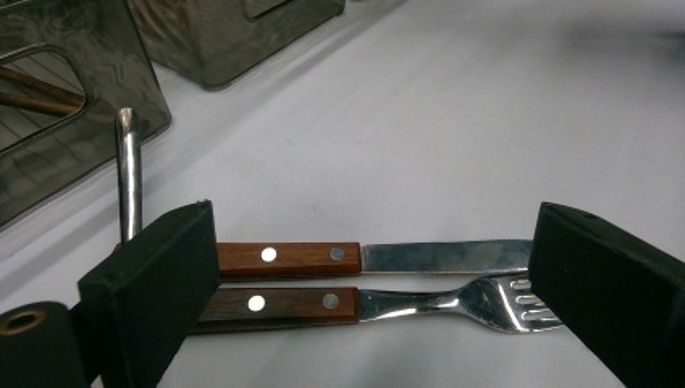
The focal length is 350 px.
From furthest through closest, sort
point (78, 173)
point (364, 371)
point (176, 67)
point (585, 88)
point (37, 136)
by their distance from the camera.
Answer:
point (585, 88)
point (176, 67)
point (78, 173)
point (37, 136)
point (364, 371)

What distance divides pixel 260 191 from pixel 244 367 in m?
0.080

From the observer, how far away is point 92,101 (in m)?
0.154

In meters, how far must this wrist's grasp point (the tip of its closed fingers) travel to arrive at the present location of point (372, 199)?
0.059

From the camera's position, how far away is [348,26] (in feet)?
0.921

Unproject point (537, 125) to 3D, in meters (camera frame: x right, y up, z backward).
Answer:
(0.121, 0.043, -0.217)

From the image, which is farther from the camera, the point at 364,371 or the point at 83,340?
the point at 364,371

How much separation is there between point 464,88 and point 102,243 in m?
0.225

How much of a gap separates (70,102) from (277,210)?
0.423ft

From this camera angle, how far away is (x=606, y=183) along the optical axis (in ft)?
0.618

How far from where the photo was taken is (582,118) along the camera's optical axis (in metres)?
0.223

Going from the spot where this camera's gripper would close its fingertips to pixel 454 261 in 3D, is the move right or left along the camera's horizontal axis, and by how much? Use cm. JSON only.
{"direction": "right", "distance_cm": 3.8}

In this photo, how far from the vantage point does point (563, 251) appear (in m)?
0.080

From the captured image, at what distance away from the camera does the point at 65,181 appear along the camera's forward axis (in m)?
0.163

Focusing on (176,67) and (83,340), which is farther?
(176,67)

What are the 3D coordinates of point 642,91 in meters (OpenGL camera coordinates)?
(0.213, 0.073, -0.247)

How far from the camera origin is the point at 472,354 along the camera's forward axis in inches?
5.06

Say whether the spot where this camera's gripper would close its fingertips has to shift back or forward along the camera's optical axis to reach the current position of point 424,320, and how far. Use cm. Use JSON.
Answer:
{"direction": "forward", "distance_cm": 2.2}

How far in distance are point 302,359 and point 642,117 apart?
0.845ft

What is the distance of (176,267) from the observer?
71mm

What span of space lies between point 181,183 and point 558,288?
0.526 feet

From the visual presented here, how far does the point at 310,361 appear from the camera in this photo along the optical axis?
0.408 ft

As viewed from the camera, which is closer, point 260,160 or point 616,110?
point 260,160

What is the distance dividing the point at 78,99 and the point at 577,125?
0.958 ft

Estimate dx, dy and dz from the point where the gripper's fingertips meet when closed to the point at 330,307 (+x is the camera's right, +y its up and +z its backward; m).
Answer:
(-0.014, -0.034, -0.014)

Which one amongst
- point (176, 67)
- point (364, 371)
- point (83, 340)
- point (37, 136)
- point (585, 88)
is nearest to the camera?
point (83, 340)

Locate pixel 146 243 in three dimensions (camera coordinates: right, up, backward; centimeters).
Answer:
(-3.9, -1.0, -6.9)
